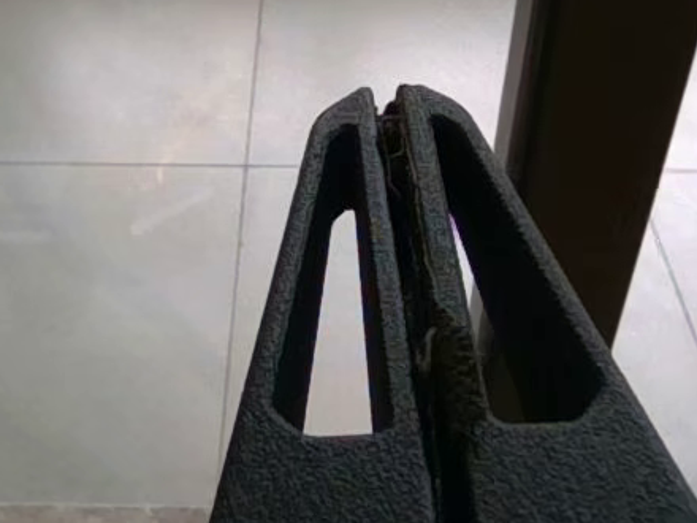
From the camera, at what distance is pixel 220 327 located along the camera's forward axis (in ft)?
4.568

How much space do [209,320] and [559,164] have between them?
861 mm

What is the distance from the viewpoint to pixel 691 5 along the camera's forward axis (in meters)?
0.535

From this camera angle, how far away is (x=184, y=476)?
48.29 inches

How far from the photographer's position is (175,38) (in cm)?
186.2

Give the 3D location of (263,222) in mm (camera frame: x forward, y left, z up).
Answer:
(1510, 133, 60)

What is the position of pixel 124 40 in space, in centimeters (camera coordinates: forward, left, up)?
(185.0, 42.7, 41.4)

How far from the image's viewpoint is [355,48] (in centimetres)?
186.8

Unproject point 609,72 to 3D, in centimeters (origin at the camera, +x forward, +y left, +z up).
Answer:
(56.6, -14.4, 10.6)

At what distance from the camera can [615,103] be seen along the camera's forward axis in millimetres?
580

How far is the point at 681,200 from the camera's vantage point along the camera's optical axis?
1.509 metres

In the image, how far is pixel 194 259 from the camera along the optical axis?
4.844 feet

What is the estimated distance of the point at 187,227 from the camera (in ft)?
4.995
